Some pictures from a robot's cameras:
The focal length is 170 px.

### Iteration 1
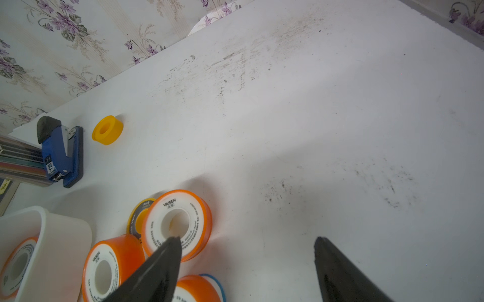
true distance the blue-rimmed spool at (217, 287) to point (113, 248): 0.121 m

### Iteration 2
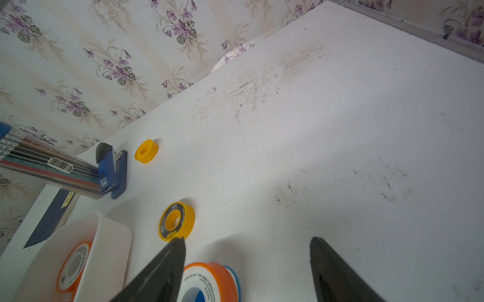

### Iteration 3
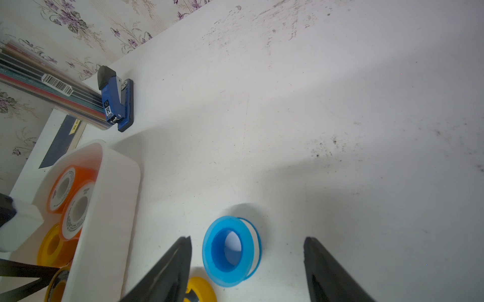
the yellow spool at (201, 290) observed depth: 0.162 m
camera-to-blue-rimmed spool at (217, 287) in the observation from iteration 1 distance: 0.168 m
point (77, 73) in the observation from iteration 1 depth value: 0.483 m
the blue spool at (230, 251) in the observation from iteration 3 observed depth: 0.176 m
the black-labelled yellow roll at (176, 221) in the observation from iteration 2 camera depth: 0.266 m
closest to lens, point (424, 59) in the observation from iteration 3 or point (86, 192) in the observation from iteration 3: point (424, 59) in the observation from iteration 3
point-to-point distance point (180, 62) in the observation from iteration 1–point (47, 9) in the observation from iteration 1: 0.315 m
